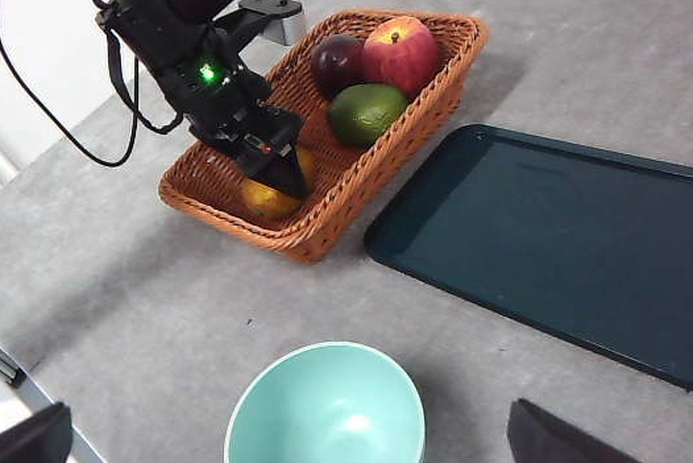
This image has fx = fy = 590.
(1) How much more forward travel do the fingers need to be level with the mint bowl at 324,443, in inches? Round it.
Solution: 9 inches
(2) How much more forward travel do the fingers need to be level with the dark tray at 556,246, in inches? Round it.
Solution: 12 inches
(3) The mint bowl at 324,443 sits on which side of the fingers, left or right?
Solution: Right
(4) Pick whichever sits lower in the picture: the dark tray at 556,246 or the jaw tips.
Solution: The jaw tips
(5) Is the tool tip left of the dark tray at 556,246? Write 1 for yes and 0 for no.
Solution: 1
